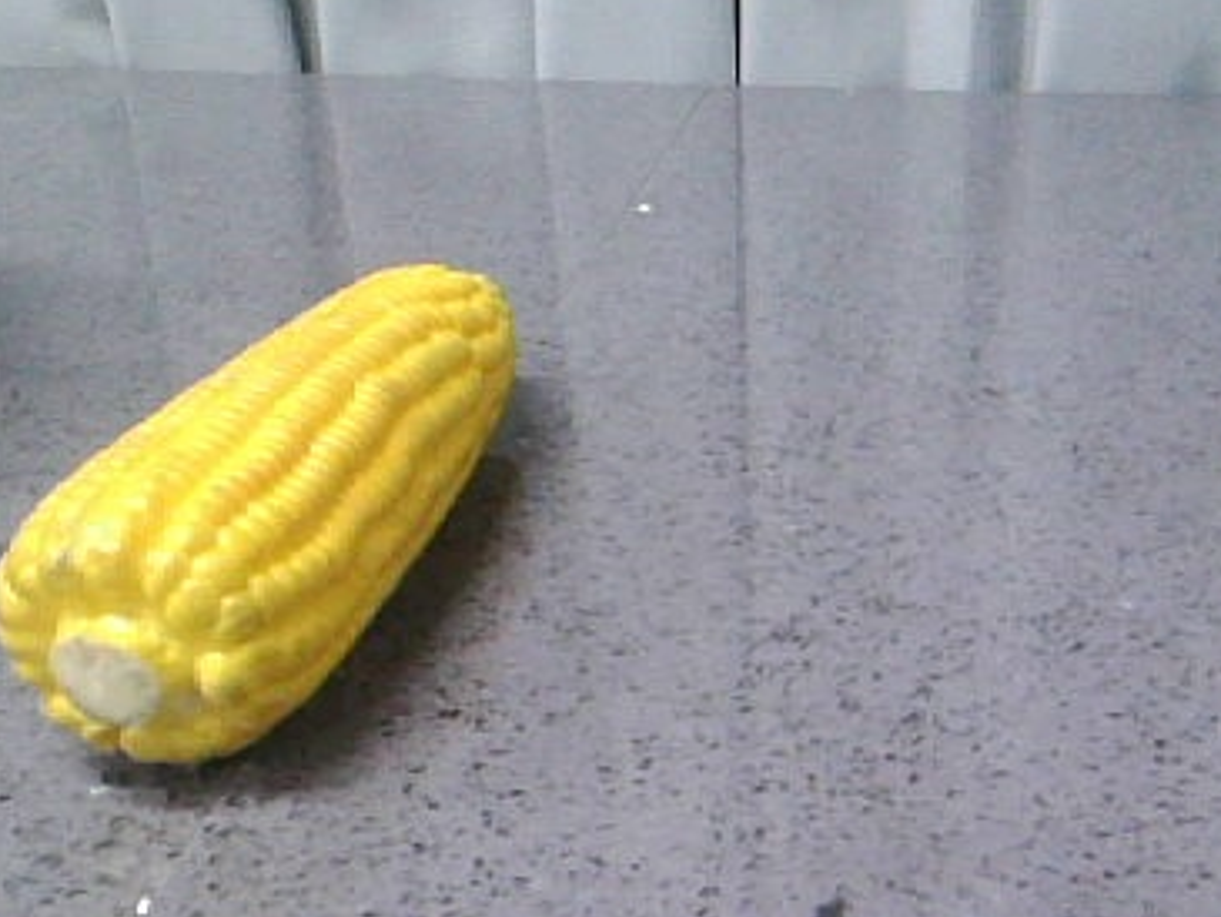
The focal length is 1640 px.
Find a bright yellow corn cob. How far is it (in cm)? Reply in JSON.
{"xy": [265, 520], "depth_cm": 26.0}
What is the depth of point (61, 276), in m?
0.500
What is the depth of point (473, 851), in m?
0.253
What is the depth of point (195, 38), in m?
0.754
